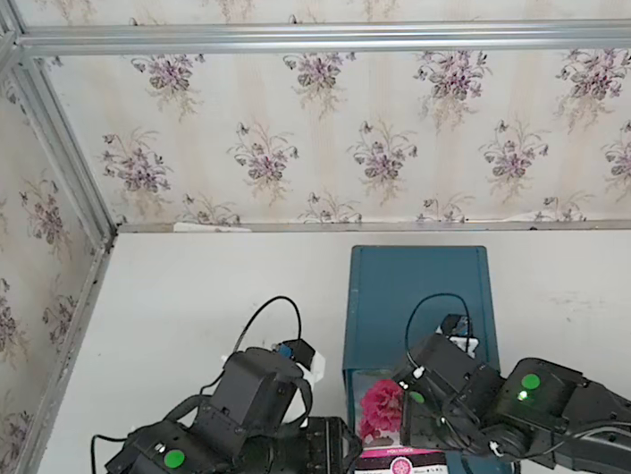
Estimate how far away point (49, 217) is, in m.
1.09
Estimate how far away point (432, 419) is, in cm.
60.7
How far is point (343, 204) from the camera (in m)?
1.23
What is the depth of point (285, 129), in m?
1.11
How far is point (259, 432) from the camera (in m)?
0.57
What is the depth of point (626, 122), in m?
1.12
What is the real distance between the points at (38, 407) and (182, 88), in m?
0.56
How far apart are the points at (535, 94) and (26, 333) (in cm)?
89.5
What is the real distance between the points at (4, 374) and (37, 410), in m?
0.10
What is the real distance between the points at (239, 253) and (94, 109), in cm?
34.8
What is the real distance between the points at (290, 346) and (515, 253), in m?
0.66
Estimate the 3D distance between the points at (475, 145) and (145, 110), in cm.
55.6
